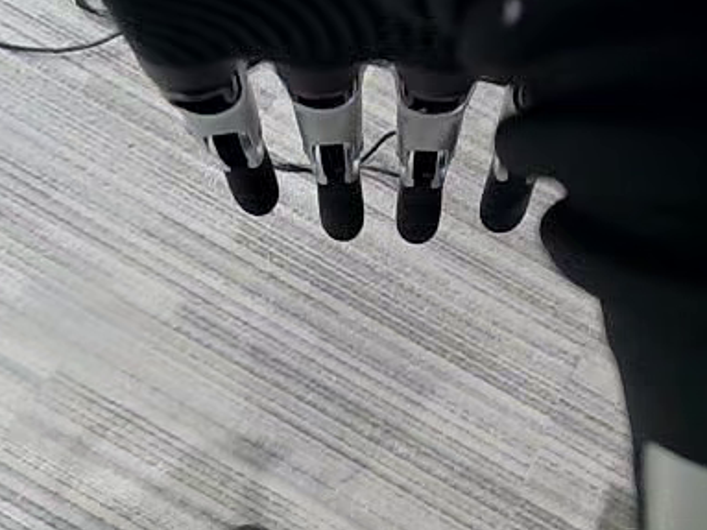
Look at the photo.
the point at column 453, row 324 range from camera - 58.2 centimeters
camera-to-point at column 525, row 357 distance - 57.6 centimeters
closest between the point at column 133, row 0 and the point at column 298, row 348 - the point at column 133, row 0
